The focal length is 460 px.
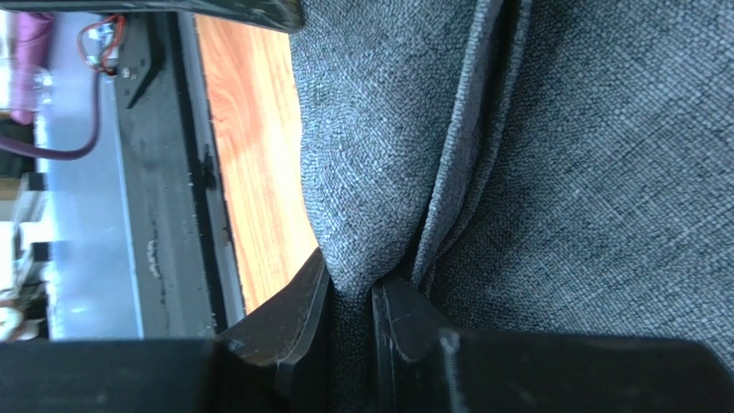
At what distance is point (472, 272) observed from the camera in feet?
0.41

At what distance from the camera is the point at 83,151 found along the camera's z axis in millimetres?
341

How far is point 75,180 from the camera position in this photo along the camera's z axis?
1.728 feet

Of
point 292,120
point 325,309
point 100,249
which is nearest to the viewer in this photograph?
point 325,309

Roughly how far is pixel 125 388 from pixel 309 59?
107mm

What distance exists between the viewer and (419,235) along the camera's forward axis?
116 millimetres

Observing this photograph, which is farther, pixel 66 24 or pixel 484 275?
pixel 66 24

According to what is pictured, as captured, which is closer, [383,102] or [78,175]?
[383,102]

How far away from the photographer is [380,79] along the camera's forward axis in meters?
0.11

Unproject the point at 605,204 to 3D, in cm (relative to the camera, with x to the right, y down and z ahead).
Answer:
(5.3, 0.0, 10.3)

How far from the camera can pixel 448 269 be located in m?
0.13

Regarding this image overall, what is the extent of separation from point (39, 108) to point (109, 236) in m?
0.47

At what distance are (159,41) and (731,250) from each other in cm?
33.4

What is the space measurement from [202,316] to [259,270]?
0.07 m

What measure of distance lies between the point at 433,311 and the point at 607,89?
0.204 feet

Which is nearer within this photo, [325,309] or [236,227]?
[325,309]

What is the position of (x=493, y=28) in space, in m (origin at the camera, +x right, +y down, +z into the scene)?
(0.030, -0.043, 0.109)

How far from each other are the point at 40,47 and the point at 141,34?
0.49m

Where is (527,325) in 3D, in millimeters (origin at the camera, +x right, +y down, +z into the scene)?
(41, 30, 116)

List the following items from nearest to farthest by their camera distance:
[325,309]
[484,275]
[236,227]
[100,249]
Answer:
[325,309]
[484,275]
[236,227]
[100,249]

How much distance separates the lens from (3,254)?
2.816ft

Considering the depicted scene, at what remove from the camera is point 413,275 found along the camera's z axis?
4.52 inches

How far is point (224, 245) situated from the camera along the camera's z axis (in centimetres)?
27.2
